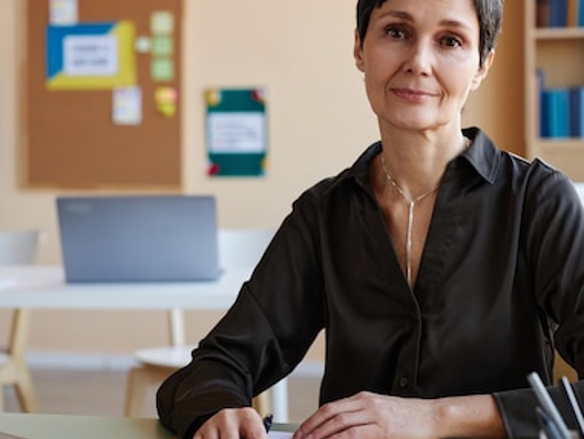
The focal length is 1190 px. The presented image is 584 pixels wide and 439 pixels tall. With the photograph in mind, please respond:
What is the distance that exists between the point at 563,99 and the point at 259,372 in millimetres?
3779

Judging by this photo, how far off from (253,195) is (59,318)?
1.20 meters

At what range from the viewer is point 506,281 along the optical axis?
1711 mm

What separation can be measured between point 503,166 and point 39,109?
15.0 ft

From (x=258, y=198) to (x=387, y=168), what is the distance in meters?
4.09

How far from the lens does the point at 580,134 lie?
5229mm

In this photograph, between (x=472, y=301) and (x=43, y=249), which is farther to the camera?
(x=43, y=249)

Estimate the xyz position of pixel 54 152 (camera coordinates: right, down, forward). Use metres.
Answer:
(-1.21, -0.34, 6.05)

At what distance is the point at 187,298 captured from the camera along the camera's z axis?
298cm

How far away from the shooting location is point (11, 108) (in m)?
6.08

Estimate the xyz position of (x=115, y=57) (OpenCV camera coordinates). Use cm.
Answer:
(-88, -81, 593)

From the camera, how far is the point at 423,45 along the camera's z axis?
167 cm

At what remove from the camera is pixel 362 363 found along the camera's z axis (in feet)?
5.81

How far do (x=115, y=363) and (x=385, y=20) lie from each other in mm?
4607

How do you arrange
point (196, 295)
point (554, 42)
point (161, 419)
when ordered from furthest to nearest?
point (554, 42) → point (196, 295) → point (161, 419)

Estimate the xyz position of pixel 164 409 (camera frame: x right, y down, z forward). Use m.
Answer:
(-0.17, 0.25, 1.57)

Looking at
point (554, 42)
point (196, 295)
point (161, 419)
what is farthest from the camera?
point (554, 42)

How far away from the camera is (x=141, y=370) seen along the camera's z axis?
11.9ft

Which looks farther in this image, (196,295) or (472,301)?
(196,295)

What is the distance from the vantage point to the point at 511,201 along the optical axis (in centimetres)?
174

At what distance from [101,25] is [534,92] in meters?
2.17

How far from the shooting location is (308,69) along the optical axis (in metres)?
5.79
